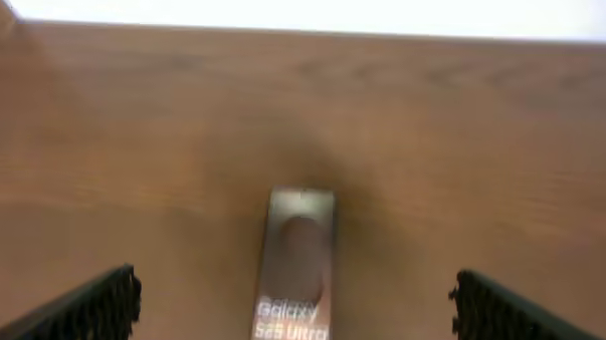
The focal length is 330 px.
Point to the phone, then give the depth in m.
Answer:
(298,263), 0.345 m

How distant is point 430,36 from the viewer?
1.765 ft

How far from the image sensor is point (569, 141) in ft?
1.419

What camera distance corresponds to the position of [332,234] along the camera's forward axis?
1.189ft

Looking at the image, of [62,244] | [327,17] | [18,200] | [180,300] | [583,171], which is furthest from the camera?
[327,17]

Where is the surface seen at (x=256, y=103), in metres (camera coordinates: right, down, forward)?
(-0.065, -0.094, 0.463)

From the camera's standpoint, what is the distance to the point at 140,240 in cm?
36.0

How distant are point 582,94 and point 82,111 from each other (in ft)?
2.369

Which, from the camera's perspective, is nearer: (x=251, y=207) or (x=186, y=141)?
(x=251, y=207)

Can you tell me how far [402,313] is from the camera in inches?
12.68

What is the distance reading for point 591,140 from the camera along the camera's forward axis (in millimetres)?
434

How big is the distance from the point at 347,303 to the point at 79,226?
30.9 cm

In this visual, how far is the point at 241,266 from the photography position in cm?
34.6

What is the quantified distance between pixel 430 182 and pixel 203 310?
11.60 inches

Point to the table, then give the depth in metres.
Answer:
(482, 142), 0.430 metres

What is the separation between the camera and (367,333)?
12.30 inches

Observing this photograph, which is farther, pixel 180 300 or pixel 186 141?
pixel 186 141

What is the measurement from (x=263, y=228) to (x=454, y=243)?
213mm

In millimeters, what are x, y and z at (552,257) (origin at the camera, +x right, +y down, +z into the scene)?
(272, 95, 351)
